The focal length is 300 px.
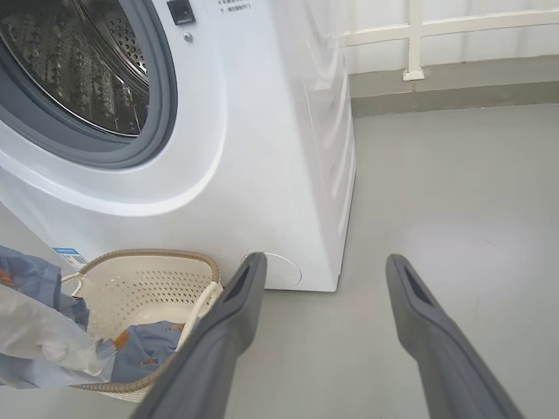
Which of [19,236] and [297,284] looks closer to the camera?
[297,284]

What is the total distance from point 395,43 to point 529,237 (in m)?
0.767

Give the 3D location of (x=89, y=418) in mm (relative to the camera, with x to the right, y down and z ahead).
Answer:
(-291, 321, 490)

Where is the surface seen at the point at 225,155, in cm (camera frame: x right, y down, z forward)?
(-6.3, -6.3, 36.8)

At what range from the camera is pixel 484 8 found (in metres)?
0.849

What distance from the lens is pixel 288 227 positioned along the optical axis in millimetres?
423

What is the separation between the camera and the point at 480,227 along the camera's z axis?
1.815 feet

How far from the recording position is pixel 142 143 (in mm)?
412

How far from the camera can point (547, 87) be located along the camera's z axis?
2.628 feet

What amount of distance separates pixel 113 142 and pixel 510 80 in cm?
104.5

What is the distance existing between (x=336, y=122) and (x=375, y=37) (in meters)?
0.638

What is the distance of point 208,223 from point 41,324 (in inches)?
8.63

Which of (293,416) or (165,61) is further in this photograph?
(293,416)

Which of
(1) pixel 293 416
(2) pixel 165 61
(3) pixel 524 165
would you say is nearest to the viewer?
(2) pixel 165 61

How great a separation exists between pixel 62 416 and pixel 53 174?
1.250 feet

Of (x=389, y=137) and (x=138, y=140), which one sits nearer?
(x=138, y=140)

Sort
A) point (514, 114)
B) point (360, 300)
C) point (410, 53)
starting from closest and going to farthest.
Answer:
point (360, 300)
point (514, 114)
point (410, 53)

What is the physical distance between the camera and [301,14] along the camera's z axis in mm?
314

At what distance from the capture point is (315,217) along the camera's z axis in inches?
15.65

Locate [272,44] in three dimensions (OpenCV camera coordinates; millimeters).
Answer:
(-6, -143, 269)

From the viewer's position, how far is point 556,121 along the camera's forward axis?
0.743 meters

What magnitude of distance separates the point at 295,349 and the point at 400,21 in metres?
0.994

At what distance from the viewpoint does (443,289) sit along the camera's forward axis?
0.481 metres
